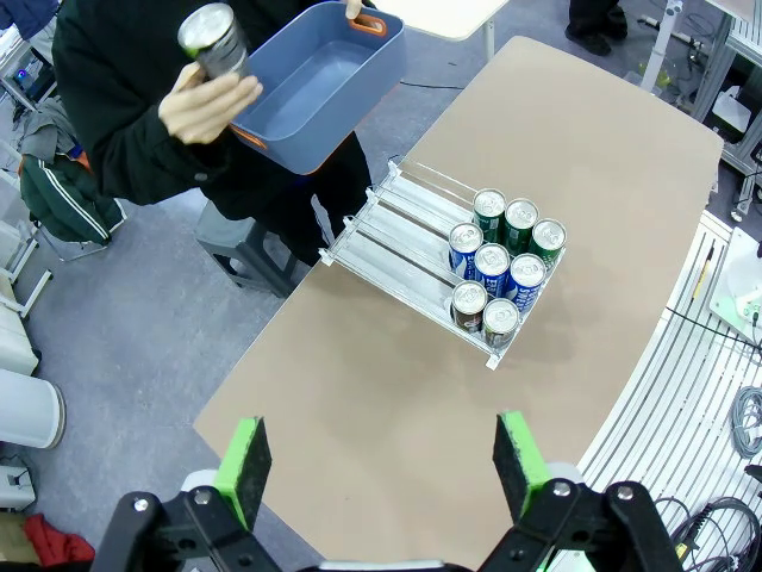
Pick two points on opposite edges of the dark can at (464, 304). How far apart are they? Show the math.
Actual size ≈ 4.5 cm
Opposite edges: (452, 302), (482, 308)
Apparent size = √((482 − 452)² + (308 − 302)²) = 31 px
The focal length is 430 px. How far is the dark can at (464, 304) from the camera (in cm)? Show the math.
Depth = focal length × actual size / apparent size = 430 × 4.5 / 31 = 62.4 cm
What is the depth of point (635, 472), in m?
0.687
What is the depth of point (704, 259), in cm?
79.2
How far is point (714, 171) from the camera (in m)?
0.716
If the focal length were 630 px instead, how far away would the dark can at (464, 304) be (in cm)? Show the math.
Depth = focal length × actual size / apparent size = 630 × 4.5 / 31 = 91.5 cm
